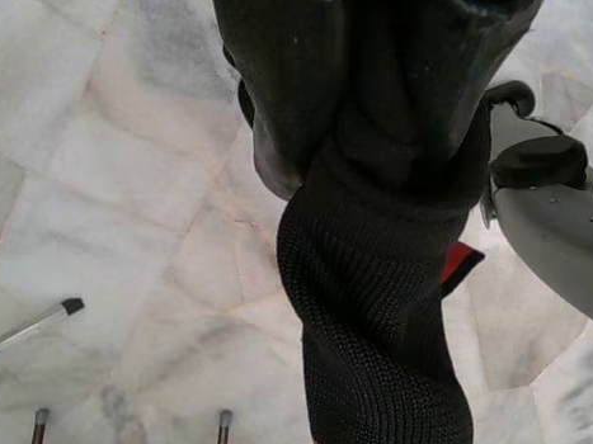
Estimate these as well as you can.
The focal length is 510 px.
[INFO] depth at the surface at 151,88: 77.3 cm
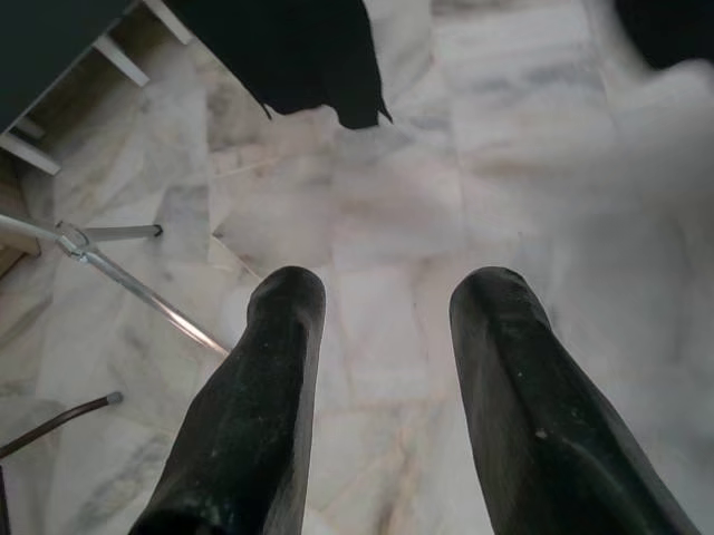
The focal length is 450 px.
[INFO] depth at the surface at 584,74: 81.5 cm
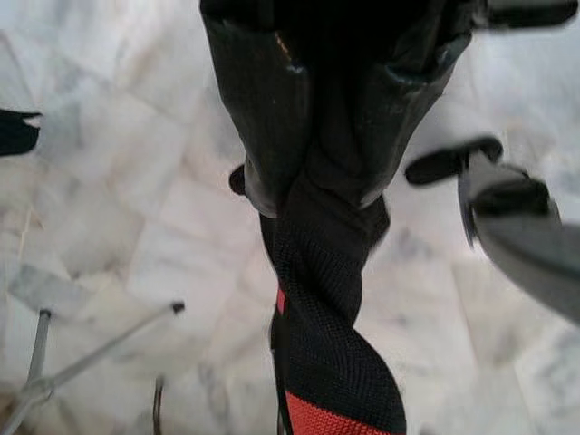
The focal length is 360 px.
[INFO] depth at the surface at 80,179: 89.5 cm
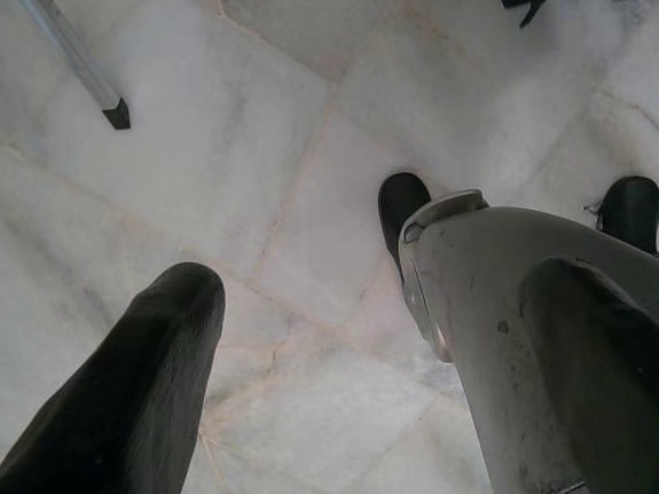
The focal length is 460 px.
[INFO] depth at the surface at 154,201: 60.7 cm
